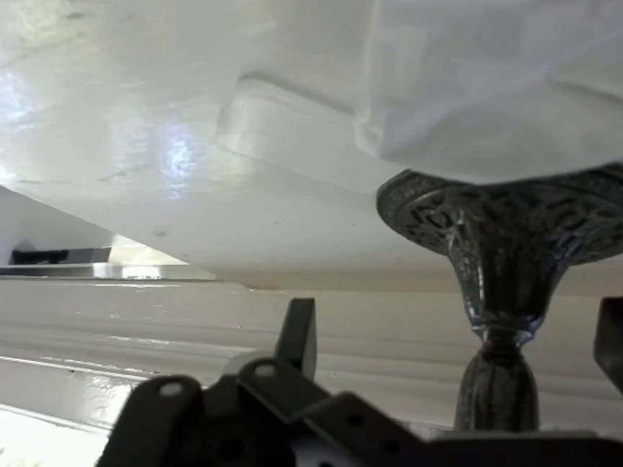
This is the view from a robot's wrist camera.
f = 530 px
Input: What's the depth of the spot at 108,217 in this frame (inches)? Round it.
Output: 11
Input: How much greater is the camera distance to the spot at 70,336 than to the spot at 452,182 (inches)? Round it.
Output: 12
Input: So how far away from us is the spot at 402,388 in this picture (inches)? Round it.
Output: 11
